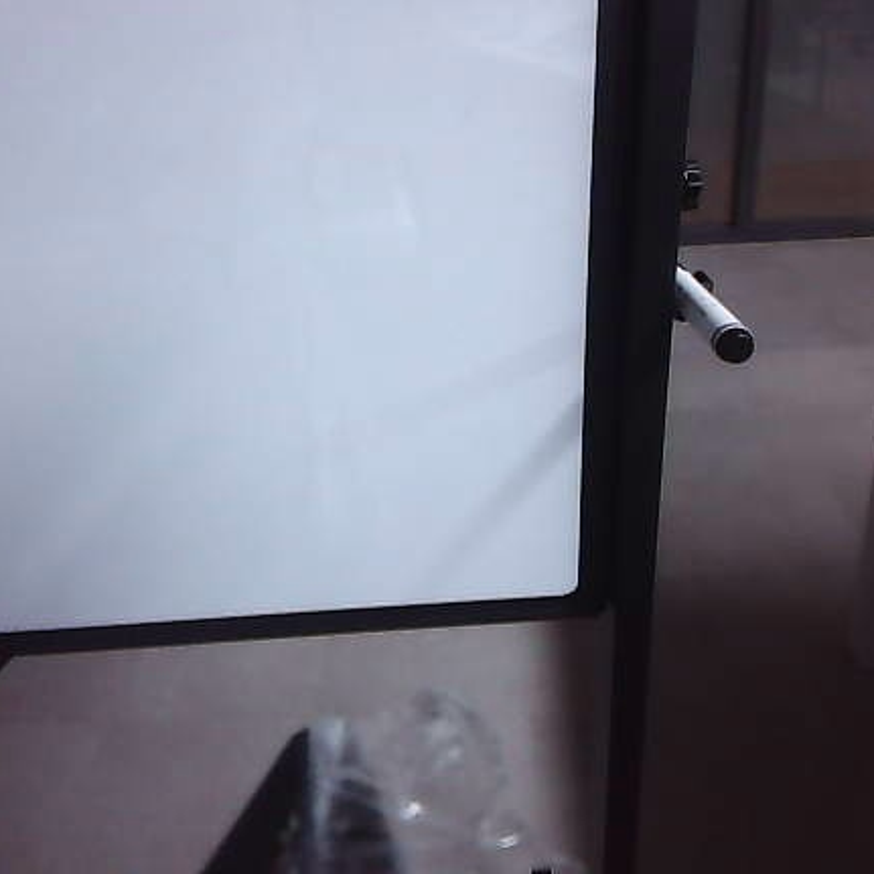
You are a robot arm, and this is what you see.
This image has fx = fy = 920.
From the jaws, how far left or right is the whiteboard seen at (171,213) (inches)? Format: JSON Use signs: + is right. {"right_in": -4.1}
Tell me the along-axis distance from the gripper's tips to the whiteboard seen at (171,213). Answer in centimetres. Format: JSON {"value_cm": 32.7}
